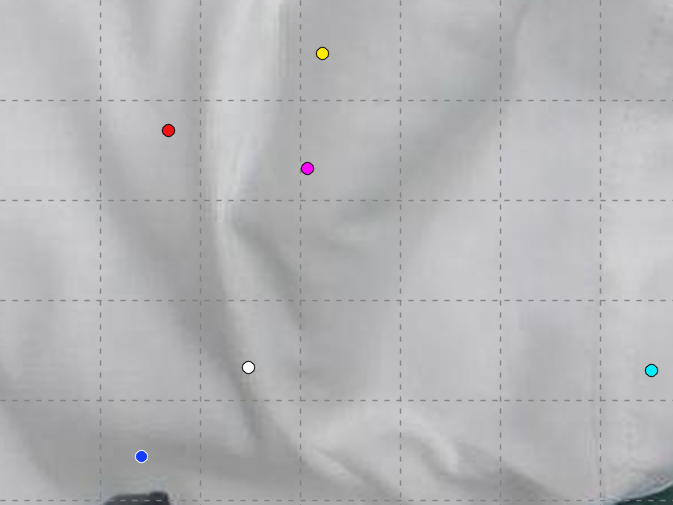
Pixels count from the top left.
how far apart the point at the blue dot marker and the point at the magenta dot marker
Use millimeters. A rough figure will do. 73
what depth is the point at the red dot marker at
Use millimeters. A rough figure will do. 237
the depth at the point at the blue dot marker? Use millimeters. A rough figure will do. 240
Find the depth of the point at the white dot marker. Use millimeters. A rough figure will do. 225
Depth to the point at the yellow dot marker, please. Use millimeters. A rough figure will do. 217
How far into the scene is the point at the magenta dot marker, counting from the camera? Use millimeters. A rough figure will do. 215
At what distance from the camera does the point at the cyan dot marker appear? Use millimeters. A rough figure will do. 220
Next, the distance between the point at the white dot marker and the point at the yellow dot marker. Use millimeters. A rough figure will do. 64
